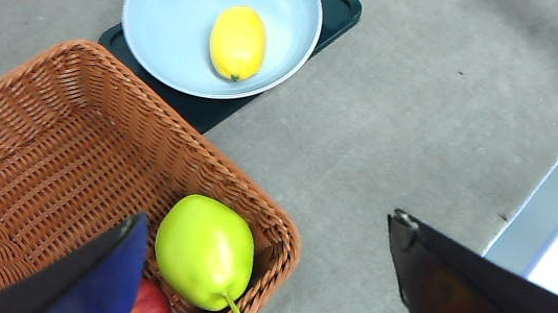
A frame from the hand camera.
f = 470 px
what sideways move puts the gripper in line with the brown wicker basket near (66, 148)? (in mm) 190 to the left
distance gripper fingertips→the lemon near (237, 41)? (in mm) 359
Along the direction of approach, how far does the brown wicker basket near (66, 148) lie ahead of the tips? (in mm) 296
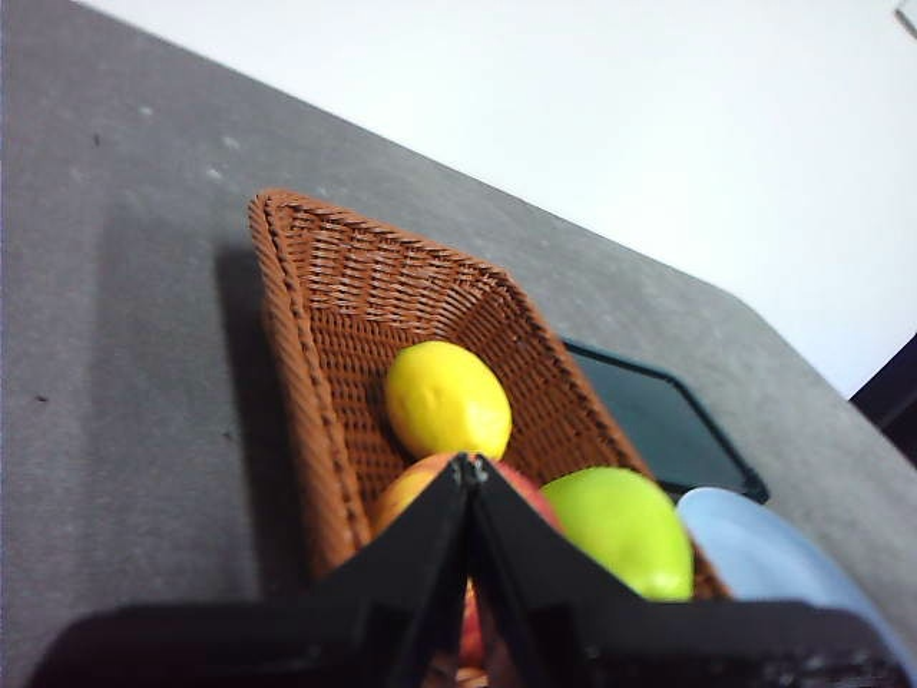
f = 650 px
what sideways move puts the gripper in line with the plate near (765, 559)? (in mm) 215 to the right
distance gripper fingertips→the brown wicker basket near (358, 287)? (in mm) 295
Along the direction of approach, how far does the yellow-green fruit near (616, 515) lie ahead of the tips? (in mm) 109
